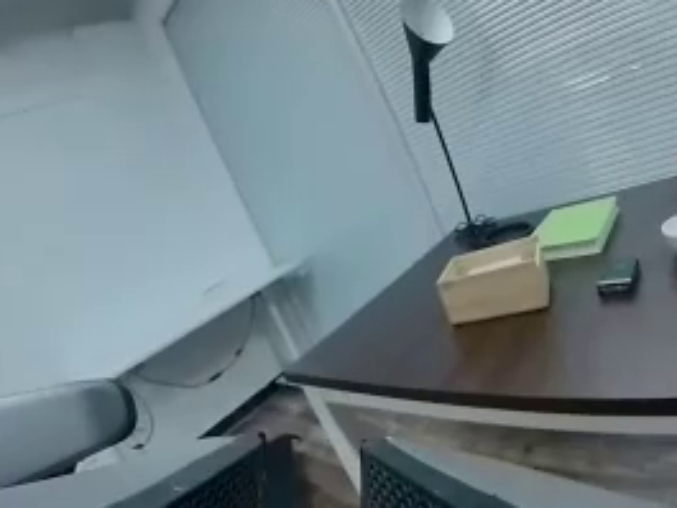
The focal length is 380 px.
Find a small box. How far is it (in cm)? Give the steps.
Position in the image: (504, 279)
Endpoints: (443, 298), (544, 269)
Size in the image = √((544 - 443)² + (298 - 269)²) = 105 px
Physical size ≈ 16.0 cm
Distance = focal length · physical size / size in the image = 380 · 16.0 / 105 = 57.9 cm
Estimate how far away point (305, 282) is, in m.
2.08
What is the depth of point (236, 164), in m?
2.07
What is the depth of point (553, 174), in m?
1.02
